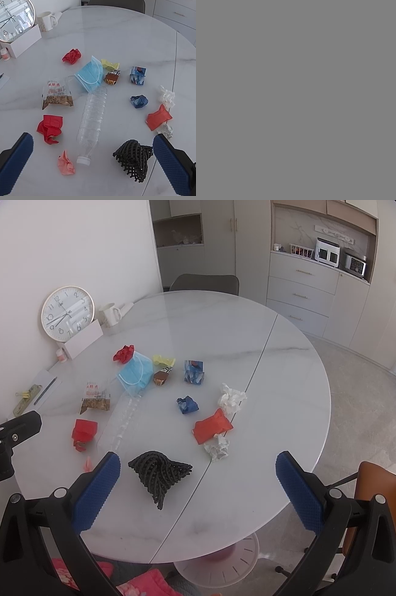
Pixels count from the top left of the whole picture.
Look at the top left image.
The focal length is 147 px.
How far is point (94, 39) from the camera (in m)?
0.67
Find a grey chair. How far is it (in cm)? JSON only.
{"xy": [116, 0], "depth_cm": 95.5}
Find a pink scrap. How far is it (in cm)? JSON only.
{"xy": [66, 163], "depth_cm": 32.8}
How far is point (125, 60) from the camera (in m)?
0.57
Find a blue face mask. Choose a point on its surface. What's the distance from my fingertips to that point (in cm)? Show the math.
Where the fingertips would meet: pixel (91, 134), depth ≈ 13.1 cm
Blue face mask: pixel (90, 76), depth ≈ 46.1 cm
Ahead = object depth - fingertip depth = 46.1 - 13.1 = 33.0 cm
Right of the fingertips ≈ -0.4 cm
Down from the fingertips ≈ -9.5 cm
Distance = √(ahead² + right² + down²) = √(33.0² + (-0.4)² + (-9.5)²) = 34.3 cm
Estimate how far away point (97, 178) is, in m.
0.32
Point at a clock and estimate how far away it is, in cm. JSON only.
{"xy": [11, 16], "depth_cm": 55.0}
